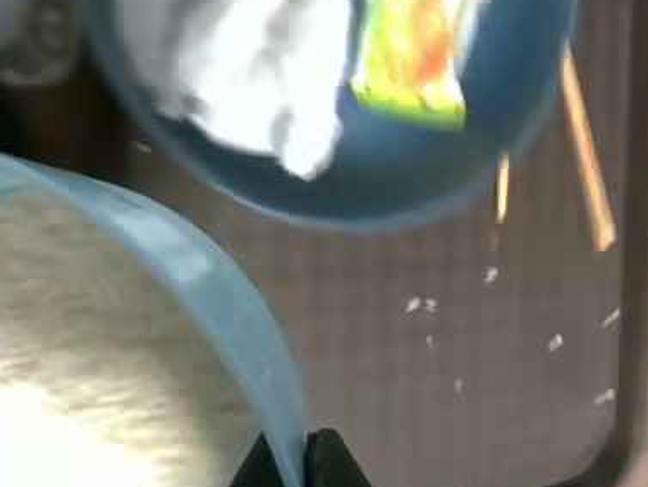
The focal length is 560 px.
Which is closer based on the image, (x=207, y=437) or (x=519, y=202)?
(x=207, y=437)

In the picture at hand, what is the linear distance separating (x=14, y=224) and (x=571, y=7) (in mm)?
234

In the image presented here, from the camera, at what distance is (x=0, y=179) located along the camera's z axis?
0.107 m

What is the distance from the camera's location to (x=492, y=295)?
11.84 inches

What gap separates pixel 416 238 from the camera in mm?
279

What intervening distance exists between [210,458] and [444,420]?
0.677ft

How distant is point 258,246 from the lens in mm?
249

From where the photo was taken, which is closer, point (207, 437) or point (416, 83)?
point (207, 437)

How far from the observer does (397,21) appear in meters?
0.242

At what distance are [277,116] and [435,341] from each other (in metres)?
0.145

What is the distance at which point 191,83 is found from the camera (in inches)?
8.16

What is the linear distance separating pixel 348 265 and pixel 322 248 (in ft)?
0.052

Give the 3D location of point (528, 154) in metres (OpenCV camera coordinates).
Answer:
(0.107, -0.047, 0.300)

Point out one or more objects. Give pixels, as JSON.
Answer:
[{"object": "white bowl", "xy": [229, 300]}]

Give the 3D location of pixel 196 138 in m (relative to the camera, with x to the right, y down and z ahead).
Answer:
(-0.047, -0.039, 0.205)

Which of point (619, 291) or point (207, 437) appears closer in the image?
point (207, 437)

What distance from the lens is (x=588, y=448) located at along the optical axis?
0.341m

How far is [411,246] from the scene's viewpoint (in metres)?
0.279
